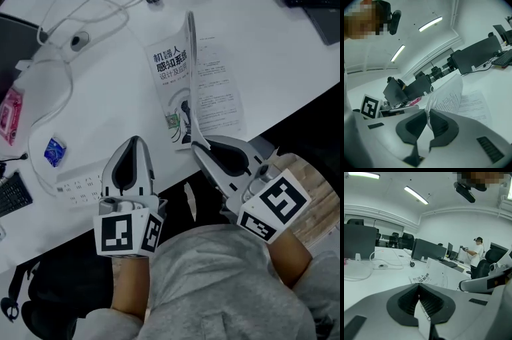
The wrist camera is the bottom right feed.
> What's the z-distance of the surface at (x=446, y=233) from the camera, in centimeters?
251.9 centimeters
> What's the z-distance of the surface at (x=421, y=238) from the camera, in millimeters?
3408 millimeters
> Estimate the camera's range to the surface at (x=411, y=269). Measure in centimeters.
41.1 centimeters
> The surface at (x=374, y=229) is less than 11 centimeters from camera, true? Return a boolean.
False
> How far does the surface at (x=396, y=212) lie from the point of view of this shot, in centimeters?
211.4 centimeters
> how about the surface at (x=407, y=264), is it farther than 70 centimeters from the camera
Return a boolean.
False
